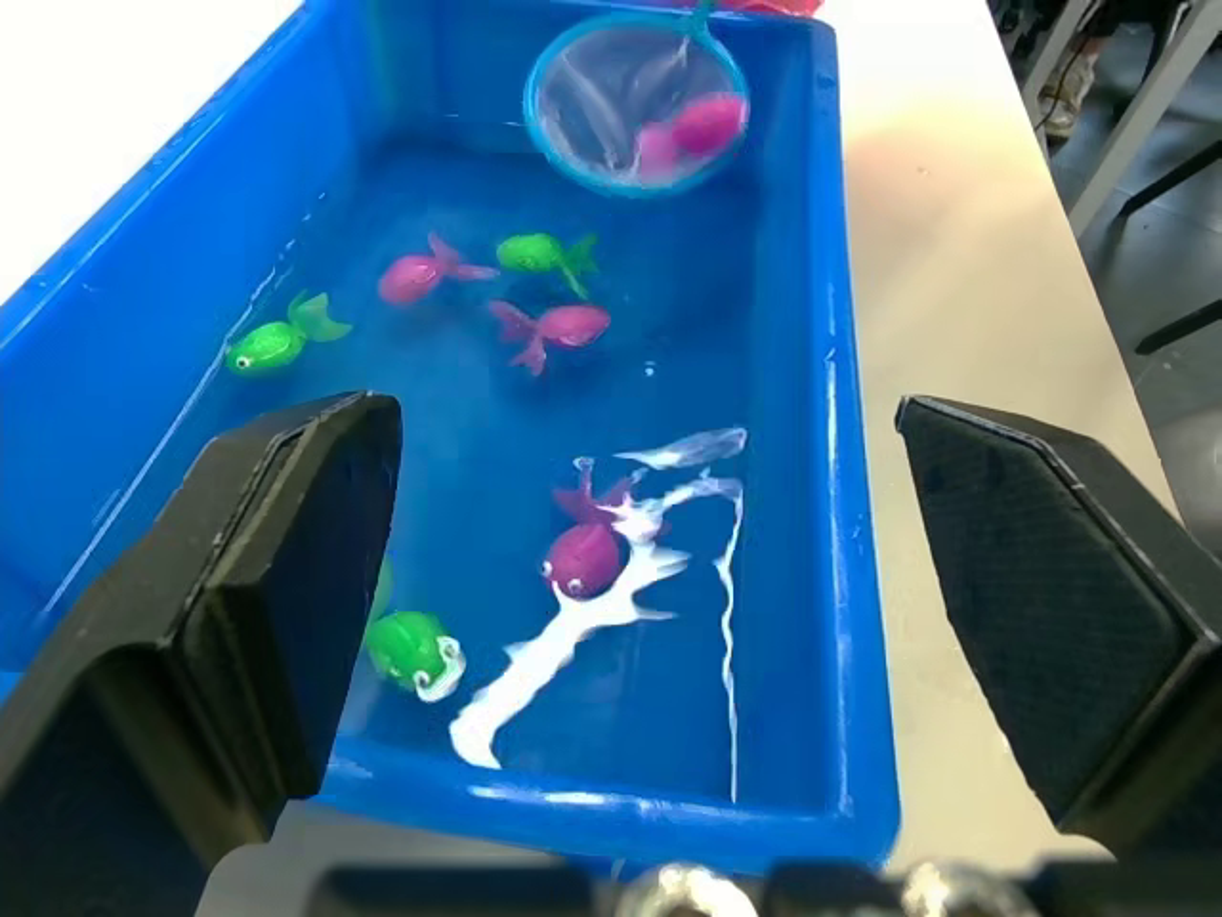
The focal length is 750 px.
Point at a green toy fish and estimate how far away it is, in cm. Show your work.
Position in the image: (537, 253)
Endpoints: (500, 264), (596, 267)
Apparent size = √((596 − 500)² + (267 − 264)²) = 96 px
True size ≈ 3.3 cm
Depth = focal length × true size / apparent size = 750 × 3.3 / 96 = 25.8 cm
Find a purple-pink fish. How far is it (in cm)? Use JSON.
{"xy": [566, 325], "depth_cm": 23.9}
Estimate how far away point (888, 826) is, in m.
0.108
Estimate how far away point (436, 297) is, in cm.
25.3
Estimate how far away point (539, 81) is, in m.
0.229
